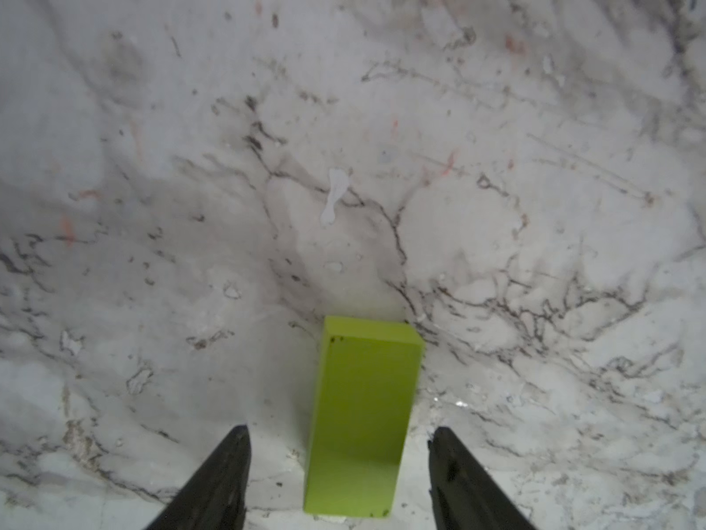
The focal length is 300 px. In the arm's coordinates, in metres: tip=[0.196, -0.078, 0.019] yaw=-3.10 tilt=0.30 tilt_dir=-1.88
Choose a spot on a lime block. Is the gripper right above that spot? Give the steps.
Lime block: pixel (361, 414)
Going straight down, the gripper lands at: (338, 438)
Gap right in the picture ≈ 0.007 m
Gap up in the picture ≈ 0.011 m
Picture right, in the arm's axes = (cos(yaw), sin(yaw)) = (cos(-3.10), sin(-3.10)) = (-0.999, -0.042)
Picture up, in the arm's axes = (-sin(yaw), cos(yaw)) = (0.042, -0.999)
Move = gap right × picture right + gap up × picture up = 0.007 × (-0.999, -0.042) + 0.011 × (0.042, -0.999) = (-0.007, -0.011) m
New position = tip + move = (0.196, -0.078) + (-0.007, -0.011) = (0.189, -0.089) m
Length of the move = √((-0.007)² + (-0.011)²) = 0.013 m
Lined up (within 0.02 m)? 0.013 < 0.02, so yes
